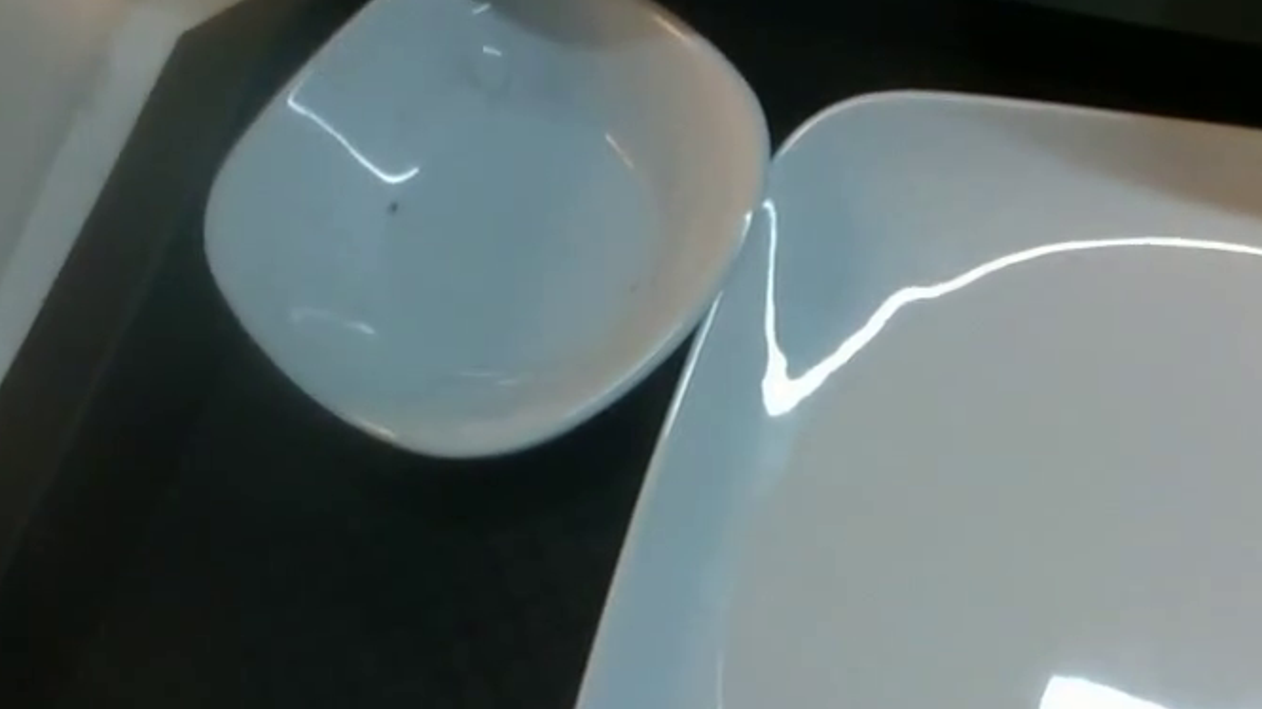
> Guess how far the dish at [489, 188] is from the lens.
Around 44.7 centimeters.
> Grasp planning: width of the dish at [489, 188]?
Around 12.7 centimeters.
